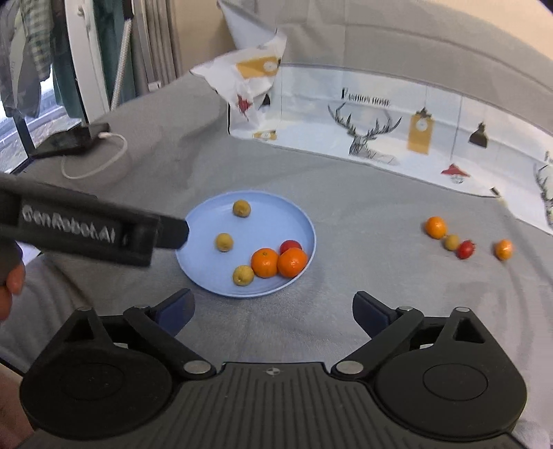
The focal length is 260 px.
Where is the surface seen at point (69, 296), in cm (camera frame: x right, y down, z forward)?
(-26.4, 8.3, 24.7)

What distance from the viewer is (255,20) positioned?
520 mm

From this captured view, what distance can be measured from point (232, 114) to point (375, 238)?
0.424 m

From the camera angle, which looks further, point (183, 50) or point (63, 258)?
point (183, 50)

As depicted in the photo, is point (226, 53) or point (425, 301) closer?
point (425, 301)

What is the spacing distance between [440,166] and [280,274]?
0.487m

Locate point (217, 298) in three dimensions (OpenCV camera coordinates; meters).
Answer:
(-0.070, 0.082, 0.309)

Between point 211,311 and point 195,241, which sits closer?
point 211,311

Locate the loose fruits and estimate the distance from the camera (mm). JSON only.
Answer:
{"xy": [436, 227], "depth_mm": 368}

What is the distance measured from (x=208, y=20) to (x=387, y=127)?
0.772 metres

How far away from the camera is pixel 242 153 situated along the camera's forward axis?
0.550 metres

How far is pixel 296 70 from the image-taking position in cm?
57.5

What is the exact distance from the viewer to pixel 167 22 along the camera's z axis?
0.702 metres

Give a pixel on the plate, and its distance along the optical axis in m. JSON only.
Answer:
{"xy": [207, 273], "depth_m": 0.332}

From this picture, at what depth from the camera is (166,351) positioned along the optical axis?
0.062 m

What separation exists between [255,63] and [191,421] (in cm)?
69.3

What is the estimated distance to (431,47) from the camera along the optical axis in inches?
16.19

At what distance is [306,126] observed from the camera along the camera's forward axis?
63.9cm

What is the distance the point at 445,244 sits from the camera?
36.0cm
